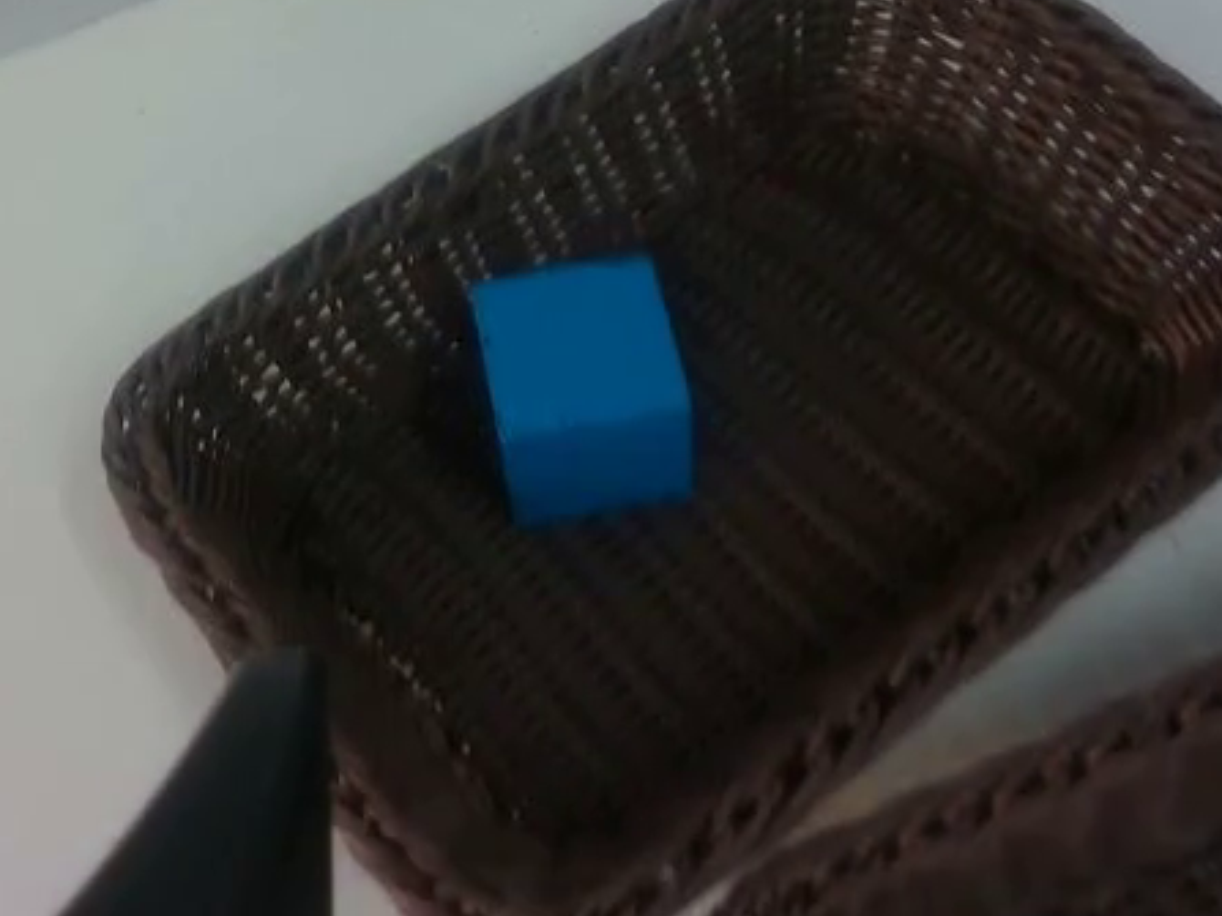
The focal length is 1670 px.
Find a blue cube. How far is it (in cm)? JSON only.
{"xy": [591, 403], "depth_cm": 42.1}
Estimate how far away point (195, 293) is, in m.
0.53
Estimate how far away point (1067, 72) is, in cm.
46.2
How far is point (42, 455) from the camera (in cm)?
51.2
